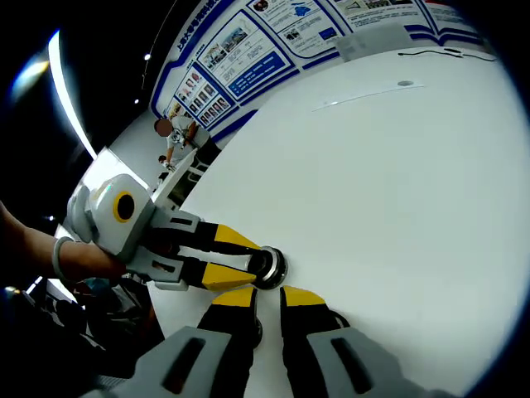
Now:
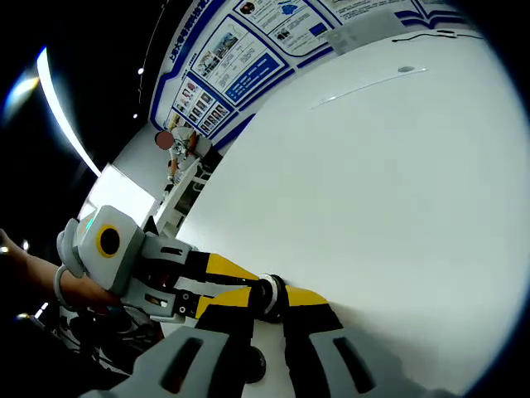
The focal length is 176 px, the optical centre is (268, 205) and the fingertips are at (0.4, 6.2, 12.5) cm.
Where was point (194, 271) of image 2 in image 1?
[202, 239]
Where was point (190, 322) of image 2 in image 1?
[194, 293]
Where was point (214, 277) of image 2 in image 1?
[222, 245]
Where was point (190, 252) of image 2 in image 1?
[200, 222]
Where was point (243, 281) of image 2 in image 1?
[246, 250]
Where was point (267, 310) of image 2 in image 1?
[266, 277]
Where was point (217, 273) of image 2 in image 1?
[224, 241]
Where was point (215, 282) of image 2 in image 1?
[221, 252]
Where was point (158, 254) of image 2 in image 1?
[167, 223]
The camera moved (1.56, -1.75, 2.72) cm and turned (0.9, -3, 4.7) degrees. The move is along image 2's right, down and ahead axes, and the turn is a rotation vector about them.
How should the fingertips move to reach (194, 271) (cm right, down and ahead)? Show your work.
In image 1: (202, 239)
Lens distortion: too large to triangulate
Estimated depth ~ 13.8 cm
Right of the camera ~ -6.6 cm
Down from the camera ~ 5.9 cm
From the fingertips = (right, down, depth) - fingertips = (-6.6, 5.9, 13.8) - (0.4, 6.2, 12.5) = (-7.0, -0.3, 1.3) cm
Between the fingers? no
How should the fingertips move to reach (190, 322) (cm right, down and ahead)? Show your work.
In image 1: (194, 293)
Lens distortion: too large to triangulate
Estimated depth ~ 20.7 cm
Right of the camera ~ -12.1 cm
Down from the camera ~ 18.0 cm
From the fingertips = (right, down, depth) - fingertips = (-12.1, 18.0, 20.7) - (0.4, 6.2, 12.5) = (-12.5, 11.8, 8.2) cm
Between the fingers? no
